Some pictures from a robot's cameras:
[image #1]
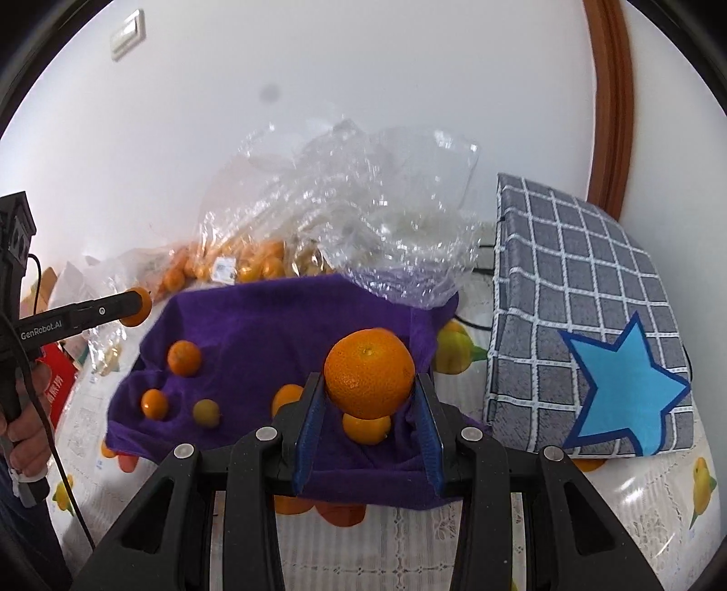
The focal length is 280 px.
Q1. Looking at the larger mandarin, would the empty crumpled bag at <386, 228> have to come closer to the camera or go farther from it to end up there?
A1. closer

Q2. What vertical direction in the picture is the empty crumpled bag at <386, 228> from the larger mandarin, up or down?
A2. up

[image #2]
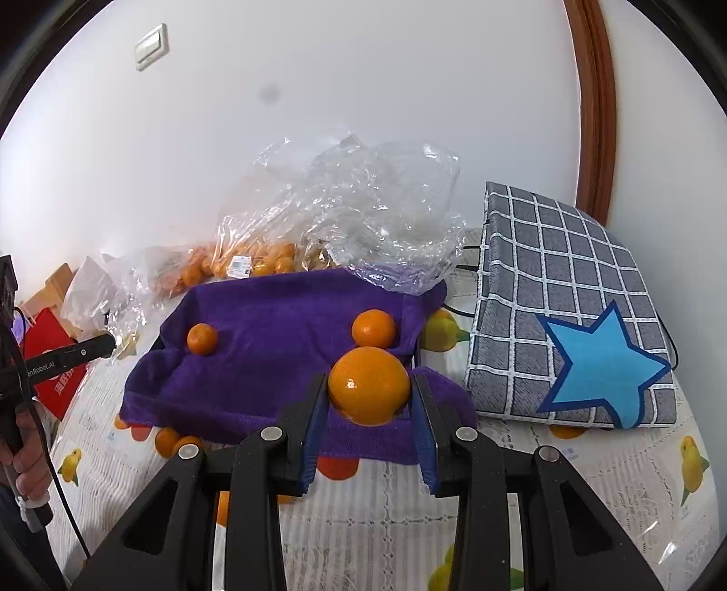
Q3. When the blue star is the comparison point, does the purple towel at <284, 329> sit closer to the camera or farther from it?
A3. farther

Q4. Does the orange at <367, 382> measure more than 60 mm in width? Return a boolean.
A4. false

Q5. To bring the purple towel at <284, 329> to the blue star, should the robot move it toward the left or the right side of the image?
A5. right

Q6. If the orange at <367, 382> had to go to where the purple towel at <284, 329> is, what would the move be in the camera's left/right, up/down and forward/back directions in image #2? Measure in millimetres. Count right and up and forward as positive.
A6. -100, 4, 217

